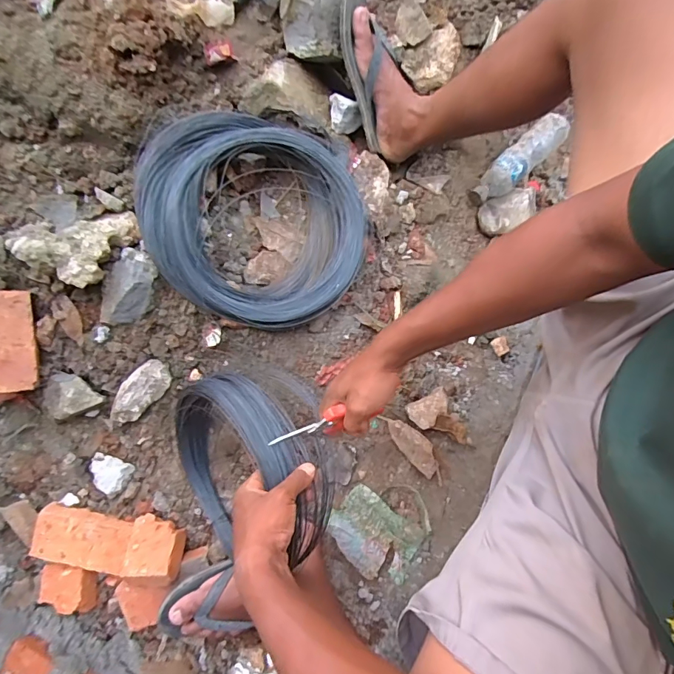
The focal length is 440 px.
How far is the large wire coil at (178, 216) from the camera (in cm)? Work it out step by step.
Endpoints: (137, 219), (367, 219)
Real size: about 36.0 cm
Size in pixels = 367 - 137 = 230 px
Distance from the camera = focal length * real size / size in pixels = 440 * 36.0 / 230 = 68.9 cm
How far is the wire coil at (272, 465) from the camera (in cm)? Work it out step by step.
Endpoints: (208, 375), (301, 563)
Real size: about 29.9 cm
Size in pixels = sqrt((301 - 208)^2 + (563 - 375)^2) = 210 px
Distance from the camera = focal length * real size / size in pixels = 440 * 29.9 / 210 = 62.6 cm
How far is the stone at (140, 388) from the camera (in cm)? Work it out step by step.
Endpoints: (166, 365), (111, 421)
Real size: about 12.6 cm
Size in pixels = sqrt((166 - 111)^2 + (421 - 365)^2) = 78 px
Distance from the camera = focal length * real size / size in pixels = 440 * 12.6 / 78 = 71.1 cm
